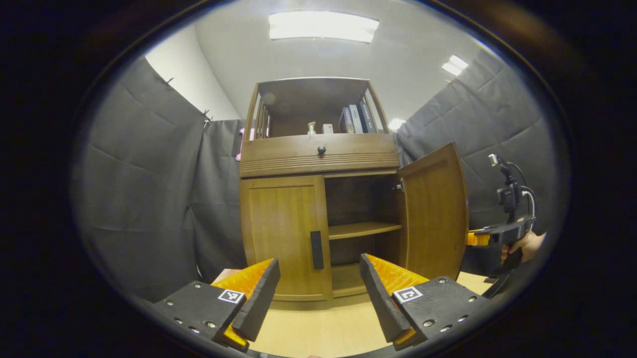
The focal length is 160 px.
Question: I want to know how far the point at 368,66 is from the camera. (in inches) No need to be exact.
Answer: It's 60 inches away.

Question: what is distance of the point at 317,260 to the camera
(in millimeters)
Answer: 469 millimeters, roughly.

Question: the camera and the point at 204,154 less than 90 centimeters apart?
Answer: no

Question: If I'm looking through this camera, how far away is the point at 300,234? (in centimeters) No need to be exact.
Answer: Roughly 50 centimeters.

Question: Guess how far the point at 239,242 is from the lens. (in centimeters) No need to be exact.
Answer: 98 centimeters, roughly.

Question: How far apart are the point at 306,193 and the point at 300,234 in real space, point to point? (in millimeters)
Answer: Best guess: 161 millimeters.

